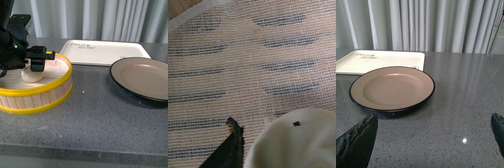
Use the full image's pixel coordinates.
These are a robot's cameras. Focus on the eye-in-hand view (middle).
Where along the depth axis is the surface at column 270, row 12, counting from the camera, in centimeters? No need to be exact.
14 cm

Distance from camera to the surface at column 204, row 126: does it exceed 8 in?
No

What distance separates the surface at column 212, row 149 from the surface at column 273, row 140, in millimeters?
41 mm

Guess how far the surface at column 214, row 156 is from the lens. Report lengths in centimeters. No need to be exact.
8 cm

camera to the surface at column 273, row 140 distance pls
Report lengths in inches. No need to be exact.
4 in

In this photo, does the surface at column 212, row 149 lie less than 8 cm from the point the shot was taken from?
No

